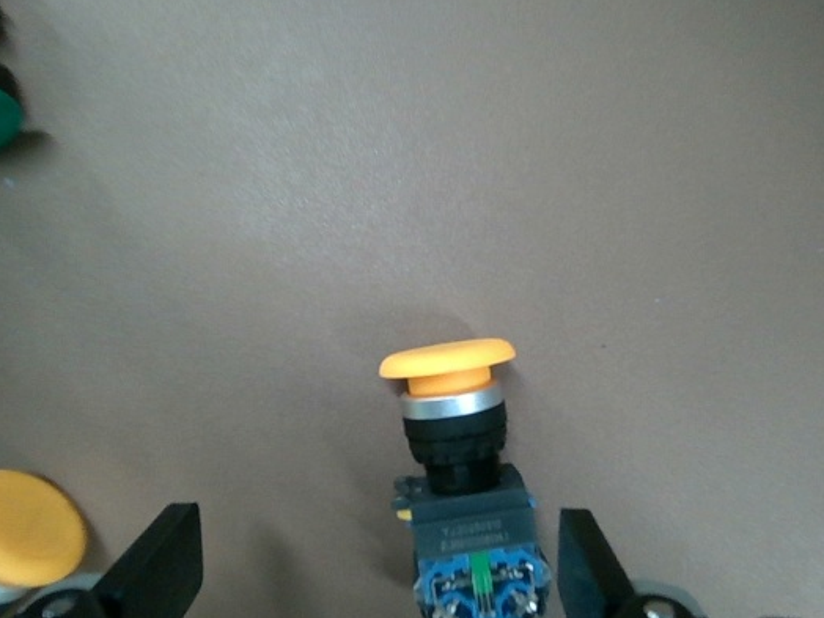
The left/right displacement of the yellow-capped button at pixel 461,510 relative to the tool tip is 2.0 centimeters right.
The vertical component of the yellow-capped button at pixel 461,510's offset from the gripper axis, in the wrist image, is 0.3 centimeters up.
